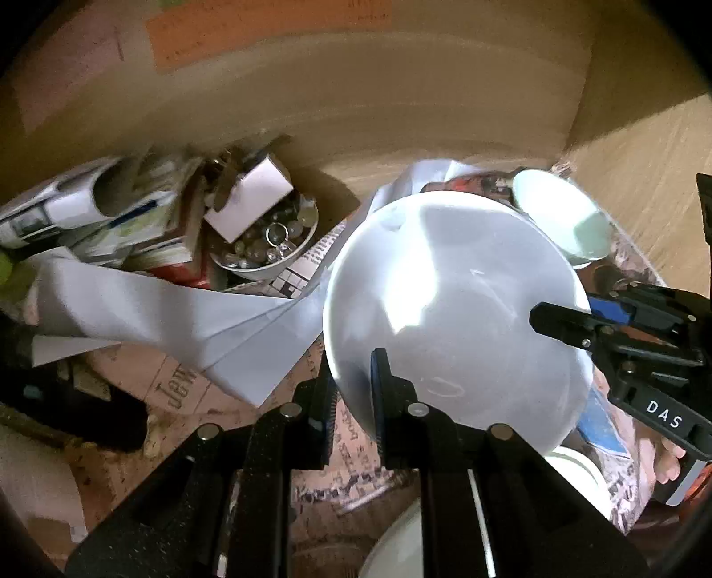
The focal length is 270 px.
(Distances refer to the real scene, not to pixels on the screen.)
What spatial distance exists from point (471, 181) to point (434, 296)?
0.848 ft

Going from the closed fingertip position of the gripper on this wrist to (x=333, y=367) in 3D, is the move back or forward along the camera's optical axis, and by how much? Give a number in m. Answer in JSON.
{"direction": "back", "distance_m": 0.033}

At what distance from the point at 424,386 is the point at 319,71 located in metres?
0.254

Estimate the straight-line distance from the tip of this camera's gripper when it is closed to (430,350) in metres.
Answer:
0.041

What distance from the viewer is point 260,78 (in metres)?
0.174

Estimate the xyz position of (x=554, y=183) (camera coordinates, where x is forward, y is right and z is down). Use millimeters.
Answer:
(269, 258, -134)

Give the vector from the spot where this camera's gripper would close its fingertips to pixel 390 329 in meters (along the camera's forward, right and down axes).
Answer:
(0.012, 0.018, -0.012)

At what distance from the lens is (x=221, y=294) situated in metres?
0.207

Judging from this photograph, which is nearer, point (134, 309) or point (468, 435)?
point (468, 435)

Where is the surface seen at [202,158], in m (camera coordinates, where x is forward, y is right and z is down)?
(0.190, -0.132, -0.110)

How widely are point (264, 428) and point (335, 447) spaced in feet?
0.399

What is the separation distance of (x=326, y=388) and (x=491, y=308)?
0.111 metres

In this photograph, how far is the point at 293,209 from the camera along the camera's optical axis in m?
0.229

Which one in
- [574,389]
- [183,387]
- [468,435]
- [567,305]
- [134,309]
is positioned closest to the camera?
[468,435]

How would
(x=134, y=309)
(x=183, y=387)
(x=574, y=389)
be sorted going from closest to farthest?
(x=574, y=389)
(x=134, y=309)
(x=183, y=387)

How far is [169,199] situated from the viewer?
141 millimetres

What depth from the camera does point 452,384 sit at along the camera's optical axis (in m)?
0.133

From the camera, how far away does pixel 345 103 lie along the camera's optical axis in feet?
0.709

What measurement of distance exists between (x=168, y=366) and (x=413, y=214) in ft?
0.633

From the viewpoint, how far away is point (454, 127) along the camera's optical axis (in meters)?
0.264

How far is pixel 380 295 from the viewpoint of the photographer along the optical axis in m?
0.142

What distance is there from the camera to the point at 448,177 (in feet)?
1.039

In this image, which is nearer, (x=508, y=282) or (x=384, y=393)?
(x=384, y=393)

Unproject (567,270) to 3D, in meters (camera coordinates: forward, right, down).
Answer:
(0.120, 0.118, -0.009)

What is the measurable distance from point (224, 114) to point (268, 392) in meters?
0.238

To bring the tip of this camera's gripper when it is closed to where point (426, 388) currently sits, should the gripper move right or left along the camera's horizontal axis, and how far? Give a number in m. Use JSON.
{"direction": "right", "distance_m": 0.036}
